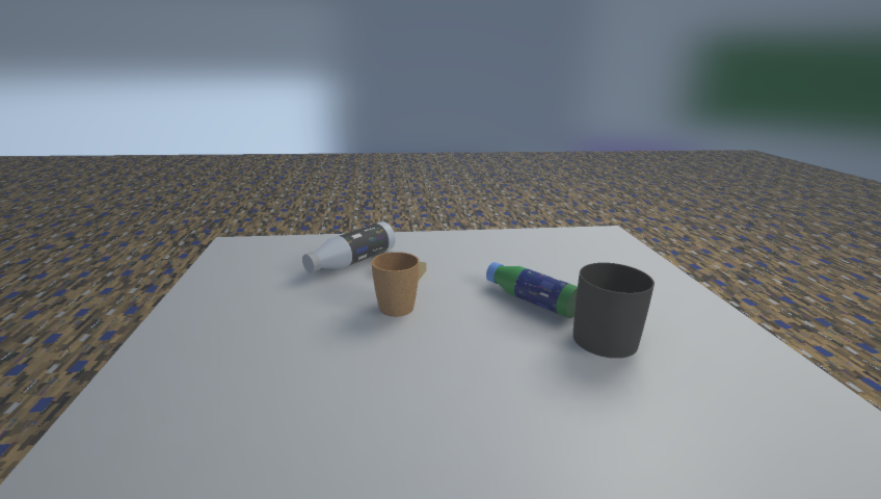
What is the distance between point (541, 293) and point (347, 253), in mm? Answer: Roughly 307 millimeters
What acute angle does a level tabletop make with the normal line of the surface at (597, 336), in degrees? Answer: Roughly 3 deg
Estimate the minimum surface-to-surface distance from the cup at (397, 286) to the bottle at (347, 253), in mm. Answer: Roughly 112 millimeters
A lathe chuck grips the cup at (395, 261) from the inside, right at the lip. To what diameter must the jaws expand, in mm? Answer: Roughly 59 millimeters
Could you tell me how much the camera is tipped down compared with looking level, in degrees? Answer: Roughly 23 deg
